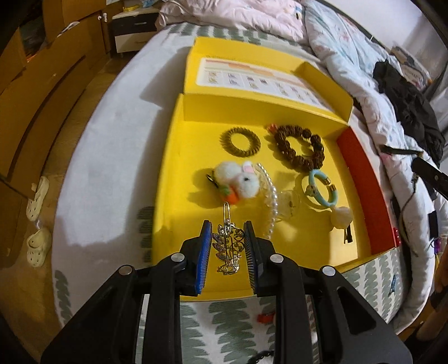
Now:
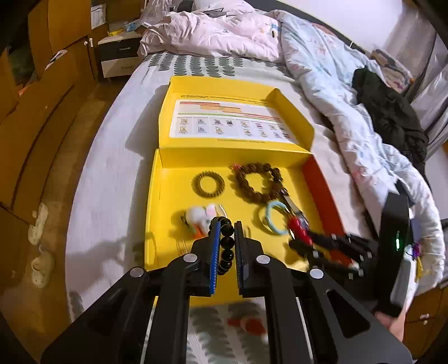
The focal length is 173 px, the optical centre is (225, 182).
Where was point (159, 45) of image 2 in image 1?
[179, 16]
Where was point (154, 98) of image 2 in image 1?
[175, 57]
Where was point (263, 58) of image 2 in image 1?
[287, 37]
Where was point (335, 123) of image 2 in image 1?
[364, 104]
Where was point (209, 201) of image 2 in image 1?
[243, 159]
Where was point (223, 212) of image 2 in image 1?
[262, 171]
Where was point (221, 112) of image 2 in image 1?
[252, 72]
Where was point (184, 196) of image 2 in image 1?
[211, 152]
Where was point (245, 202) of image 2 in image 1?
[285, 167]
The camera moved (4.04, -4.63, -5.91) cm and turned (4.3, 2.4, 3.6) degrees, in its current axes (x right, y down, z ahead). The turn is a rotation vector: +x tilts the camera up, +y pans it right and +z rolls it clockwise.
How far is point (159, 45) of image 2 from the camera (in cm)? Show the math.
Same point in image 1: (179, 16)
Lens distortion: too large to triangulate
Estimated depth ≈ 58.0 cm
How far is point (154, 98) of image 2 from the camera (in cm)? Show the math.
Same point in image 1: (175, 57)
Lens distortion: too large to triangulate
Estimated depth ≈ 41.1 cm
